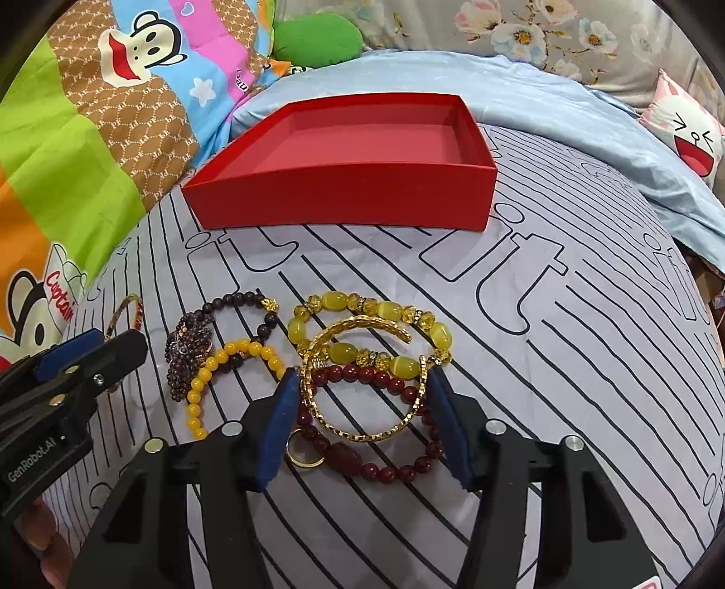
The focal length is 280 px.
Which is closer to where the photo was taken from, pixel <215, 310> or pixel <420, 497>? Pixel <420, 497>.
What's the range from the camera to the shallow red cardboard box at pixel <344, 199> (inches)? A rough figure will do. 7 inches.
What's the straight distance from pixel <134, 389> over to pixel <347, 279> (inches)? A rough figure will do. 7 inches.
Tell me the distance from the viewpoint to pixel <442, 354>. (in inches) A rough figure will do. 5 inches.
Camera distance of pixel <347, 279> (inches)? A rough figure will do. 7 inches.
